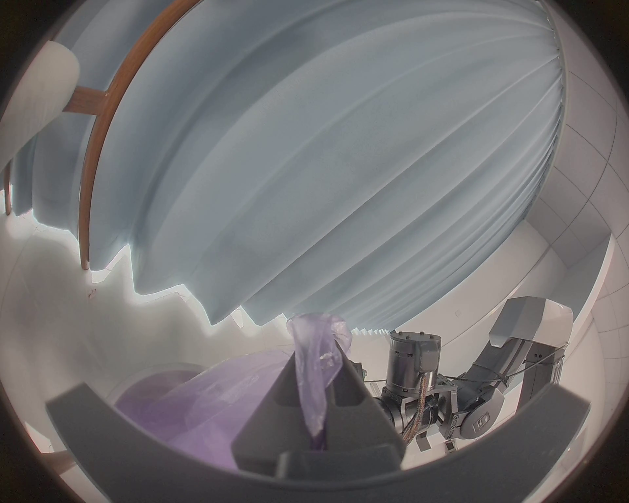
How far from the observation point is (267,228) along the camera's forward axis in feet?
1.098

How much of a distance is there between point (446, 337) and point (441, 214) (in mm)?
2076

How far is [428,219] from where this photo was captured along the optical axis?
1.621 ft

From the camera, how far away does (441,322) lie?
1.739 metres

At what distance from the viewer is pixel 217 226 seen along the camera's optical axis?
0.328 m

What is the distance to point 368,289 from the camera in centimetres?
73.0

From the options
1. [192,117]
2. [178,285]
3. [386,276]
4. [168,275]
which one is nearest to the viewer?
[192,117]

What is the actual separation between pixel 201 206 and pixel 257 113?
171mm

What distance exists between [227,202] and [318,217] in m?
0.173

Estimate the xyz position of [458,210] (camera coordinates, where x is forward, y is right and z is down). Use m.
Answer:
(0.467, 0.500, -0.143)

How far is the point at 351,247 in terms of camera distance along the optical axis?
42.8 cm

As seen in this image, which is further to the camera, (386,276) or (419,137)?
(386,276)

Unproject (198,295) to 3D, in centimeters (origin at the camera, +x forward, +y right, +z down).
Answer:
(42.5, -33.3, 12.4)

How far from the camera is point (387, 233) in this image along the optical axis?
408mm

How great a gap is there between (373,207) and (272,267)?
27.4 centimetres

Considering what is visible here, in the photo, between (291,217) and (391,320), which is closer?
(291,217)

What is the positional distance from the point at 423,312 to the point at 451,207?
6.447 feet

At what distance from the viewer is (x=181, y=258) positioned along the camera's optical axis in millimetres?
319

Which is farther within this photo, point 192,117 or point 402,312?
point 402,312

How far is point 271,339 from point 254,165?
2.007 feet

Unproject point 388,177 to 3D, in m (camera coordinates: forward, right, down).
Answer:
(0.268, 0.130, -0.131)

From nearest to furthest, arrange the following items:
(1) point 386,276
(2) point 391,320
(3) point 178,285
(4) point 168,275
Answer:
(4) point 168,275
(3) point 178,285
(1) point 386,276
(2) point 391,320

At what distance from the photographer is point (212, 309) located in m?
0.427
